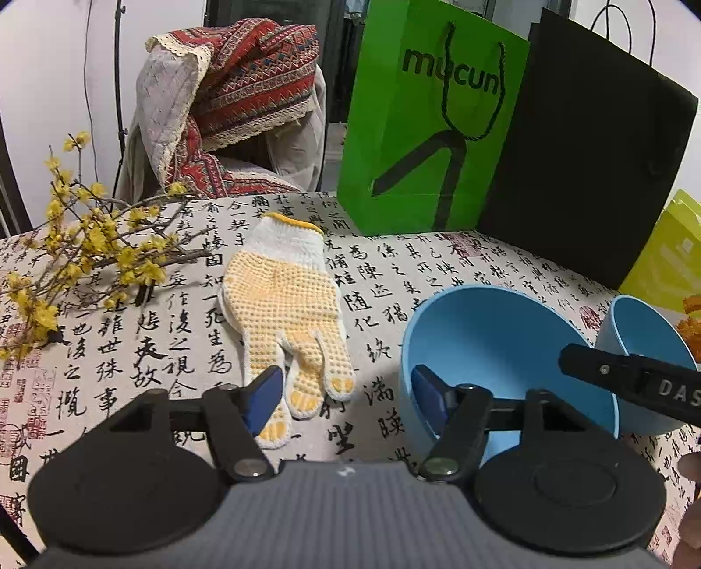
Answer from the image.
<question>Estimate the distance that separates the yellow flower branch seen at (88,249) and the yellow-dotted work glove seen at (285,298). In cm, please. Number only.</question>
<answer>18.0</answer>
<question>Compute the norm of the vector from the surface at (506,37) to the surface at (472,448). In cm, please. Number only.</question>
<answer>38.3</answer>
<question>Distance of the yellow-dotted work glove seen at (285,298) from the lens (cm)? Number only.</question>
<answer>25.3</answer>
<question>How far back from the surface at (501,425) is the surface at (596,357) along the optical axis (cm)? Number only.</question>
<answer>4.8</answer>
